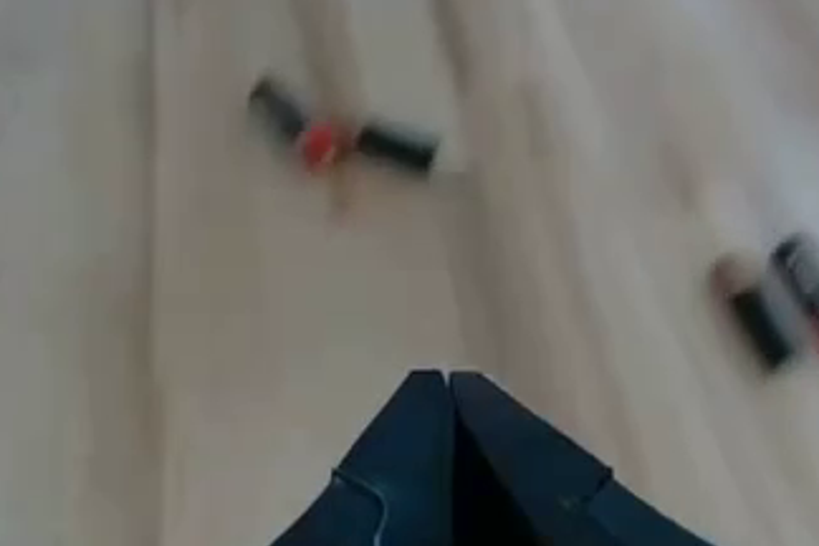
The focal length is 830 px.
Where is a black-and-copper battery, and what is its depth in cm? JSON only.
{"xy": [741, 284], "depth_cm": 31.8}
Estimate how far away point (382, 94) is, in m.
0.378
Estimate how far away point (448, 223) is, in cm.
33.7
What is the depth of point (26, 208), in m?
0.326
